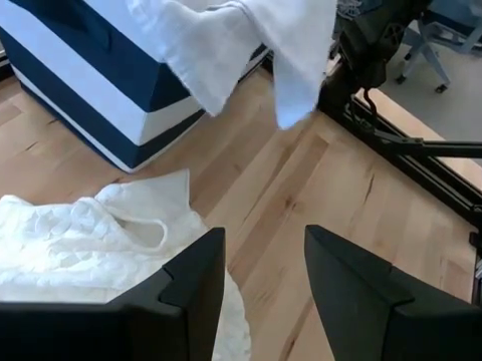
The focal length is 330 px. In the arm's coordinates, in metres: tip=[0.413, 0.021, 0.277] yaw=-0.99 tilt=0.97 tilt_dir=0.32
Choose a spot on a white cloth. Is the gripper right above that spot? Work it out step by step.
White cloth: at (206, 33)
Going straight down, the gripper lands at: (148, 343)
Offset right in the image: about -0.018 m, ignoring height (the point only appears right of the landing spot because of the viewpoint)
Offset up in the image: about 0.149 m
Image right, in the arm's axes = (cos(yaw), sin(yaw)) = (cos(-0.99), sin(-0.99)) = (0.549, -0.836)
Image up, in the arm's axes = (-sin(yaw), cos(yaw)) = (0.836, 0.549)
Move = offset right * image right + offset up * image up = -0.018 * (0.549, -0.836) + 0.149 * (0.836, 0.549) = (0.115, 0.097) m
Target = tip + move = (0.413, 0.021) + (0.115, 0.097) = (0.528, 0.118) m
Distance to move = sqrt(0.115^2 + 0.097^2) = 0.150 m
Lined up (within 0.02 m)? 0.150 >= 0.02, so no
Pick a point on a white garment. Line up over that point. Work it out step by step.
White garment: at (72, 252)
Going straight down, the gripper lands at: (148, 343)
Offset right in the image: about -0.082 m
Offset up in the image: about 0.056 m
Image right, in the arm's axes = (cos(yaw), sin(yaw)) = (cos(-0.99), sin(-0.99)) = (0.549, -0.836)
Image up, in the arm's axes = (-sin(yaw), cos(yaw)) = (0.836, 0.549)
Move = offset right * image right + offset up * image up = -0.082 * (0.549, -0.836) + 0.056 * (0.836, 0.549) = (0.002, 0.099) m
Target = tip + move = (0.413, 0.021) + (0.002, 0.099) = (0.415, 0.120) m
Distance to move = sqrt(0.002^2 + 0.099^2) = 0.099 m
Lined up before moving (within 0.02 m)? 0.099 >= 0.02, so no
